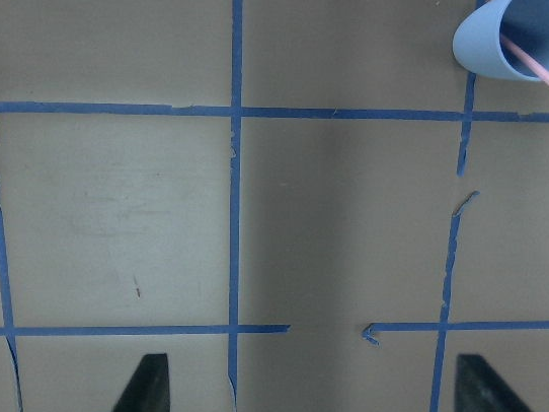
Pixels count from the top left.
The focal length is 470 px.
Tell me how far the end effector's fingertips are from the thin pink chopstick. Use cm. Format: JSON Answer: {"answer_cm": 33.5}
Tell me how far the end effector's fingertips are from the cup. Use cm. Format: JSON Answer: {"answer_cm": 40.5}
